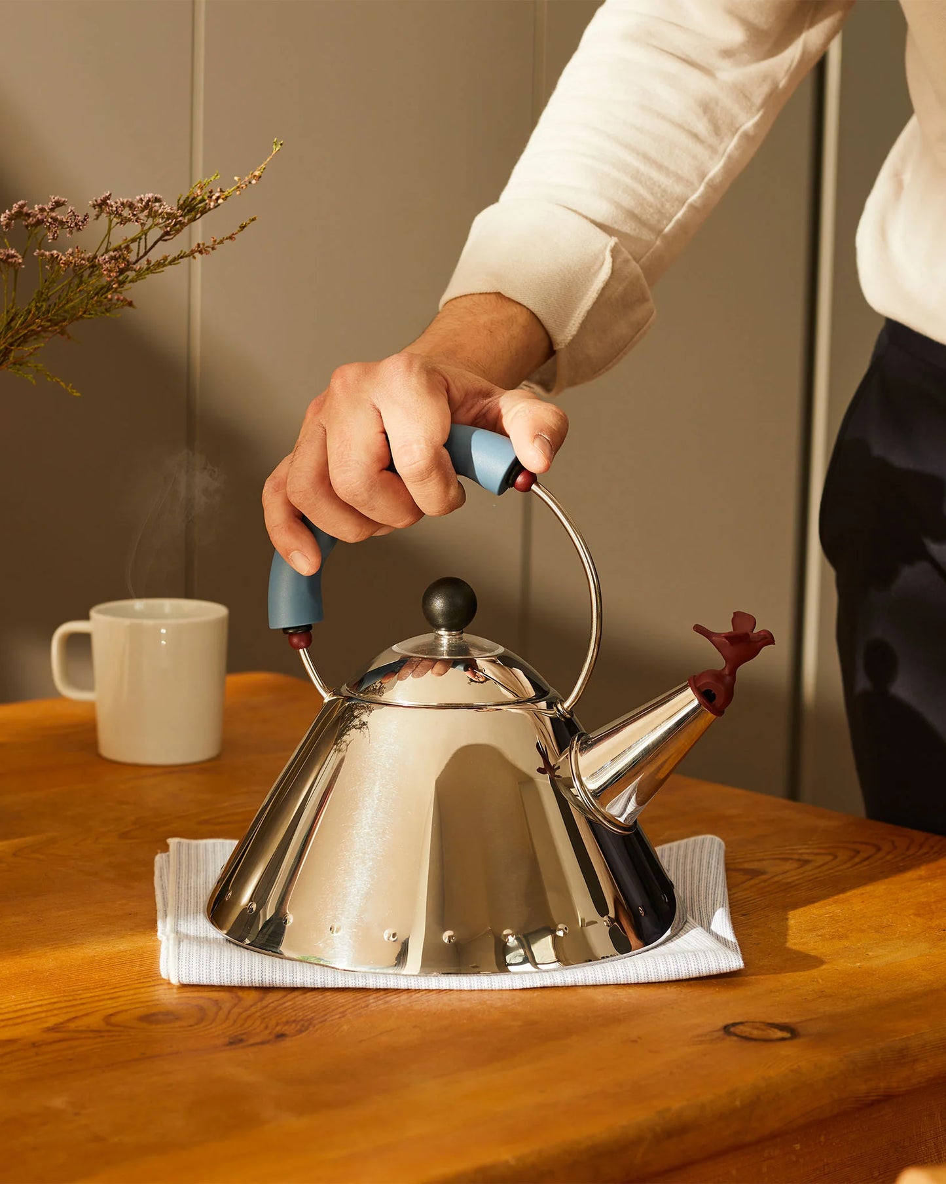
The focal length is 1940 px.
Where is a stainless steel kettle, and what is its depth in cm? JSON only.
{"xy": [463, 795], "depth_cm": 81.9}
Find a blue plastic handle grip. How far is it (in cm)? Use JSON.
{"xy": [463, 457], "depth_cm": 87.7}
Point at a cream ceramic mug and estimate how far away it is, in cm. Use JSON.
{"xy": [153, 678], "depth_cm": 119.1}
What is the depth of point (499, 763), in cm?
83.0
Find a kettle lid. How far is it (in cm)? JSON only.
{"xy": [449, 662], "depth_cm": 85.4}
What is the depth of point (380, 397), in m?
0.893
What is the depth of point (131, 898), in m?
0.913
